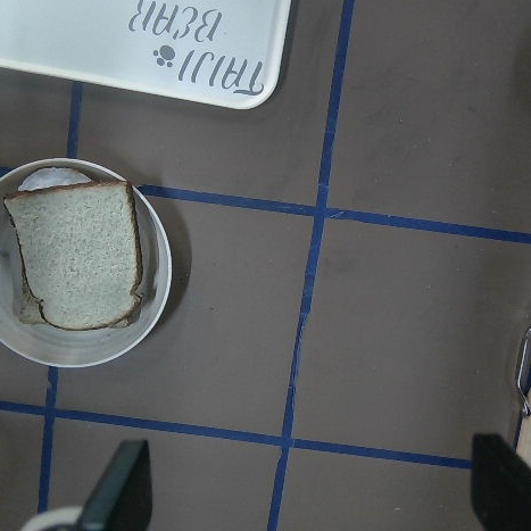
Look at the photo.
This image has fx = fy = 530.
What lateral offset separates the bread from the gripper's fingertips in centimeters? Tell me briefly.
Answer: Something like 18.5cm to the left.
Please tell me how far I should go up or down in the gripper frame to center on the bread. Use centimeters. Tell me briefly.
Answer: 4.8cm up in the wrist view.
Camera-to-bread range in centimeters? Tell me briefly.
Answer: Around 47.9cm.
